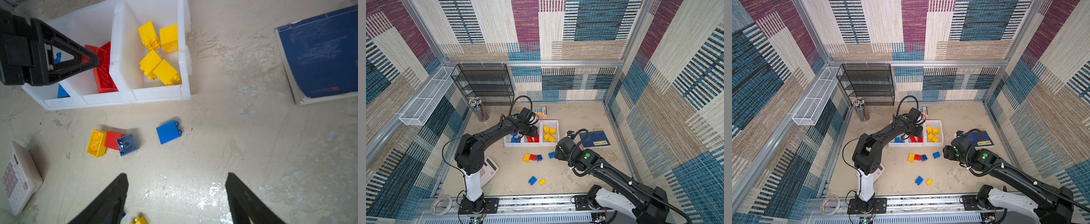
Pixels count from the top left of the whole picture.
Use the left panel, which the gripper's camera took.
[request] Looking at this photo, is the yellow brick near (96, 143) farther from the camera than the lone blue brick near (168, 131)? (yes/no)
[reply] yes
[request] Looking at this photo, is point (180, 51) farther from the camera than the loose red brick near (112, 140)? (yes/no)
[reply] no
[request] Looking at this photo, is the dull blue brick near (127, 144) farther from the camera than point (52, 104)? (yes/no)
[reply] no
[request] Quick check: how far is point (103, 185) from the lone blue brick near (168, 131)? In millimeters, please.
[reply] 189 mm
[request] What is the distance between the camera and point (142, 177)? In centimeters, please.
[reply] 25.3 cm
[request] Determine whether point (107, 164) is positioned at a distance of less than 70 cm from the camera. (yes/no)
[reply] yes
